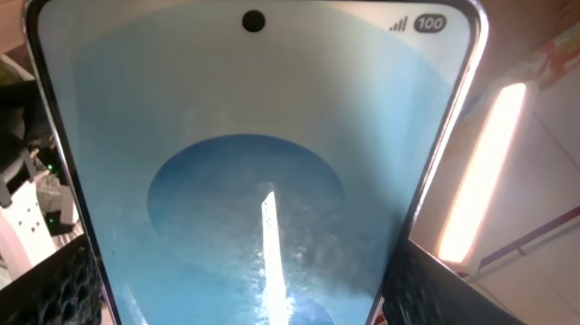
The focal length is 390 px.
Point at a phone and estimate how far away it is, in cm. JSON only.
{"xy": [253, 97], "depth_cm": 6.5}
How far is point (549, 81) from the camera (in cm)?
214.6
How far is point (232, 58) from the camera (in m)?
0.062
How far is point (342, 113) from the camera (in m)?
0.067
